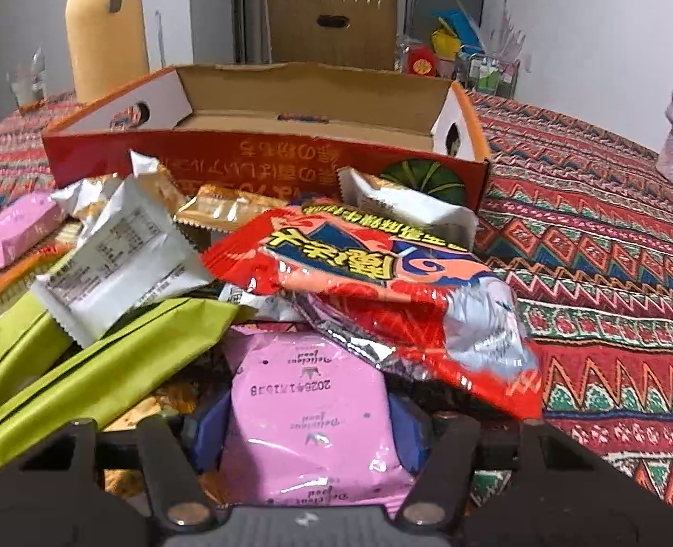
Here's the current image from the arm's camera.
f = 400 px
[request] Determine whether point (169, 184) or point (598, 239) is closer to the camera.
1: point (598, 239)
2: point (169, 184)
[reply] 2
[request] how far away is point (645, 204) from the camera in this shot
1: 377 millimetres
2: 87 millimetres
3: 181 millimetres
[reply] 1
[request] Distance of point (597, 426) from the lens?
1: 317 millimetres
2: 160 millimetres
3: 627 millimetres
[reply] 2
